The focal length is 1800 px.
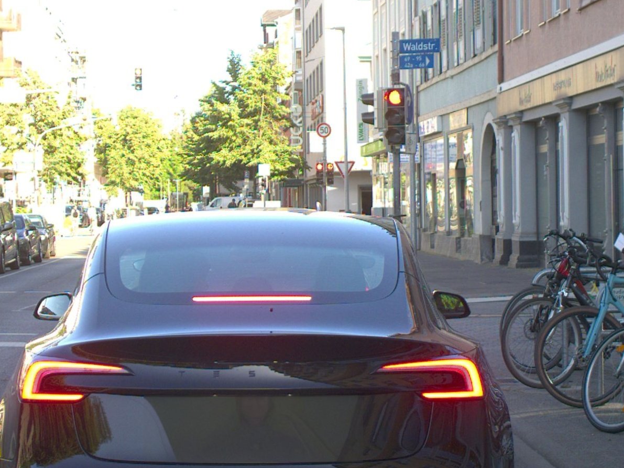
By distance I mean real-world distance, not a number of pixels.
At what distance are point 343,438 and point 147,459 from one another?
2.06 feet

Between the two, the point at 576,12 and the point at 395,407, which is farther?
the point at 576,12

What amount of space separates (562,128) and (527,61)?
12.8 feet

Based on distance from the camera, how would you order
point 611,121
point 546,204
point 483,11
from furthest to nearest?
point 483,11 → point 546,204 → point 611,121

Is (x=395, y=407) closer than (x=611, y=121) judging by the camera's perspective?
Yes

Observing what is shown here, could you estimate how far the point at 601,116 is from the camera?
1278 inches

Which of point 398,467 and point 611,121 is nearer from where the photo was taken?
point 398,467

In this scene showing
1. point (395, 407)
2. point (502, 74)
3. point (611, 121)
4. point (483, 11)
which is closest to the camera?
point (395, 407)

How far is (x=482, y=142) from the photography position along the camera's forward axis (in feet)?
151

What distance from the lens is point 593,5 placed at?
1252 inches

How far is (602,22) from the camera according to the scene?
3113 centimetres

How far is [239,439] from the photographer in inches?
225

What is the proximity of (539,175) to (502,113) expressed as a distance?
190 inches

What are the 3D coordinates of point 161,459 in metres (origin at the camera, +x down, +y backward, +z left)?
(0.71, -5.66, 0.48)

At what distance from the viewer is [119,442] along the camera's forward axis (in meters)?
5.76

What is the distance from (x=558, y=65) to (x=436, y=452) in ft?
98.4

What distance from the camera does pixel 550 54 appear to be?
3596 cm

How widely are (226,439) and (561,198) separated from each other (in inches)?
1269

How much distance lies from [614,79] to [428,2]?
2703 cm

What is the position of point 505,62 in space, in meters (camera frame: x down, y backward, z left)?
(-3.94, -41.57, -4.46)

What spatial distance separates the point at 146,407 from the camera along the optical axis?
224 inches

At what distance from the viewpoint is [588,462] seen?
33.8 feet

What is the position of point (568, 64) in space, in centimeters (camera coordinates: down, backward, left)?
(-312, -3348, -476)
